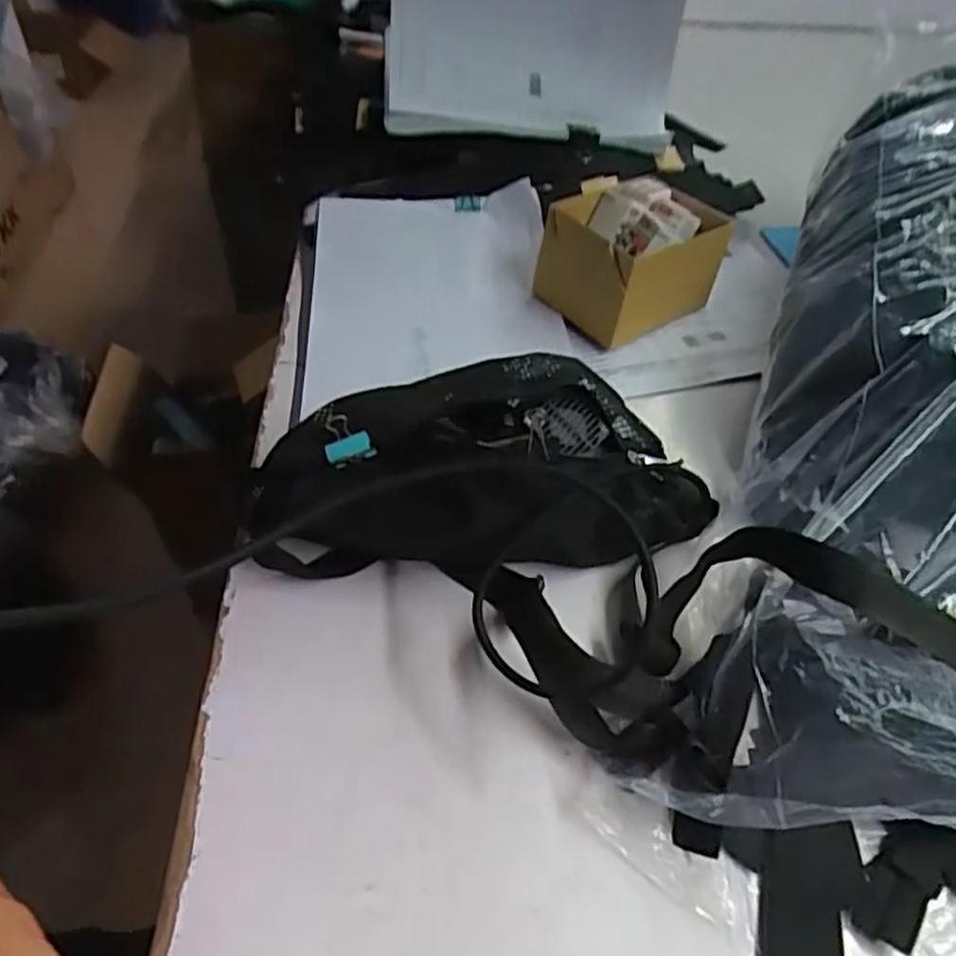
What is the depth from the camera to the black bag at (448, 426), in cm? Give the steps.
Opposite edges: (245, 519), (718, 503)
Real span across the view ≈ 29.7 cm
Span in the image = √((718 - 245)² + (519 - 503)²) = 473 px
Focal length ≈ 750 px
Distance = focal length · real span / span in the image = 750 · 29.7 / 473 = 47.1 cm
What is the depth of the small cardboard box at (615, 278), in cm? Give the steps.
Opposite edges: (535, 264), (721, 264)
Real span across the view ≈ 16.2 cm
Span in the image = 721 - 535 = 186 px
Distance = focal length · real span / span in the image = 750 · 16.2 / 186 = 65.3 cm
